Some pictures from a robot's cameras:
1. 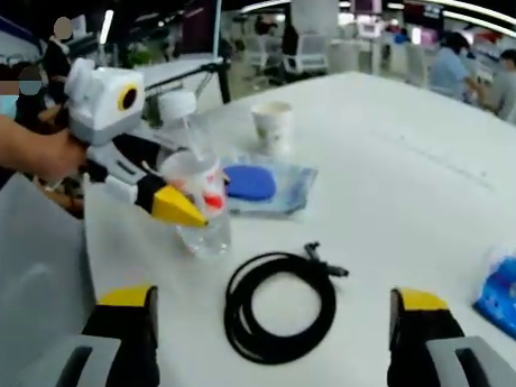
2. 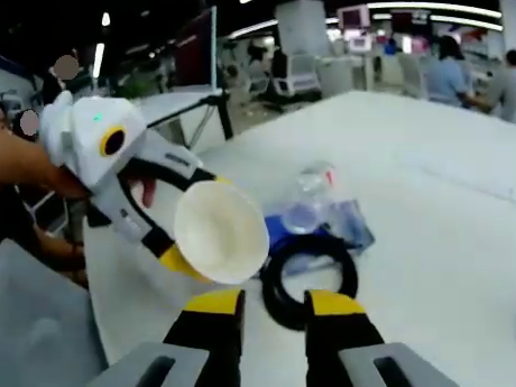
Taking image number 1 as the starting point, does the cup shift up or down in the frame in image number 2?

down

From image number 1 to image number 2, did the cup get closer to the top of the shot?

no

